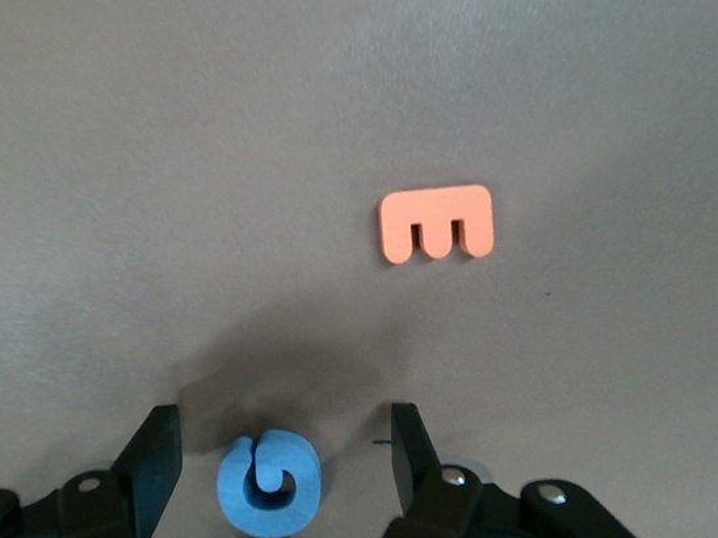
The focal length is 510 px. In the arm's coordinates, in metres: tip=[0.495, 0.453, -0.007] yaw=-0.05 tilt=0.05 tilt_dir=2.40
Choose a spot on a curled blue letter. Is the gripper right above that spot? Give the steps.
Curled blue letter: pixel (269, 486)
Where the gripper would land: (284, 424)
Offset right in the image ≈ -0.003 m
Offset up in the image ≈ -0.013 m
Image right, in the arm's axes = (cos(yaw), sin(yaw)) = (cos(-0.05), sin(-0.05)) = (0.999, -0.050)
Image up, in the arm's axes = (-sin(yaw), cos(yaw)) = (0.050, 0.999)
Move = offset right · image right + offset up · image up = -0.003 · (0.999, -0.050) + (-0.013) · (0.050, 0.999) = (-0.004, -0.013) m
Goal = tip + move = (0.495, 0.453) + (-0.004, -0.013) = (0.491, 0.440) m
Distance to move = √((-0.004)² + (-0.013)²) = 0.014 m
Lined up (within 0.02 m)? 0.014 < 0.02, so yes
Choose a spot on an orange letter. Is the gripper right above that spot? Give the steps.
Orange letter: pixel (436, 222)
Where the gripper would land: (284, 424)
Offset right in the image ≈ 0.046 m
Offset up in the image ≈ 0.065 m
Image right, in the arm's axes = (cos(yaw), sin(yaw)) = (cos(-0.05), sin(-0.05)) = (0.999, -0.050)
Image up, in the arm's axes = (-sin(yaw), cos(yaw)) = (0.050, 0.999)
Move = offset right · image right + offset up · image up = 0.046 · (0.999, -0.050) + 0.065 · (0.050, 0.999) = (0.049, 0.063) m
Goal = tip + move = (0.495, 0.453) + (0.049, 0.063) = (0.544, 0.516) m
Distance to move = √(0.049² + 0.063²) = 0.080 m
Lined up (within 0.02 m)? 0.080 ≥ 0.02, so no
